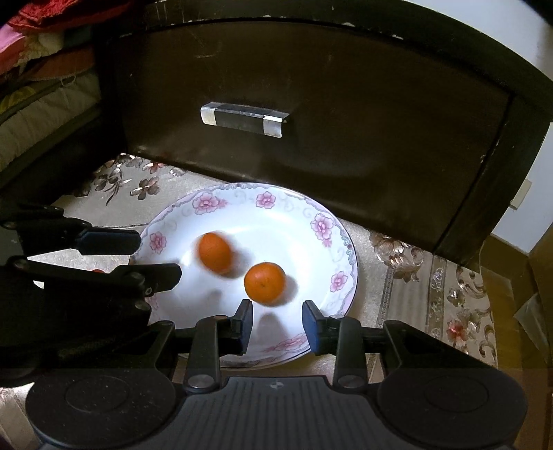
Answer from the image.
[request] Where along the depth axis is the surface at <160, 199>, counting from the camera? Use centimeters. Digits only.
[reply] 27.6
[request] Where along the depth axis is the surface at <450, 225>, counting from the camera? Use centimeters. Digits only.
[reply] 21.1
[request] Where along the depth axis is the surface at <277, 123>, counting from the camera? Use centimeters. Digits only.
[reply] 20.4
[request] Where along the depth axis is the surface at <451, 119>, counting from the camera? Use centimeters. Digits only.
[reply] 15.0
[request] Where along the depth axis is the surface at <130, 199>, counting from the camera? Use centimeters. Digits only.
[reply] 27.6
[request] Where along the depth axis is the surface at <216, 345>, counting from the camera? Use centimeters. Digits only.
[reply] 7.5
